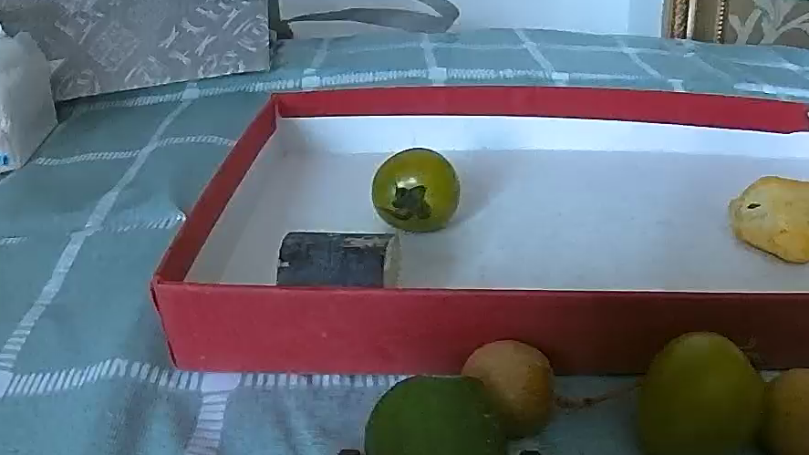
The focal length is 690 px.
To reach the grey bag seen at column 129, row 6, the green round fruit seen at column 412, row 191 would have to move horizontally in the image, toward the left.
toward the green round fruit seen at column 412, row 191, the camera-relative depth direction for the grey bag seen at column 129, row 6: closer
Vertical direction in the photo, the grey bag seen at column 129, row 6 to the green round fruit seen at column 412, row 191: down.
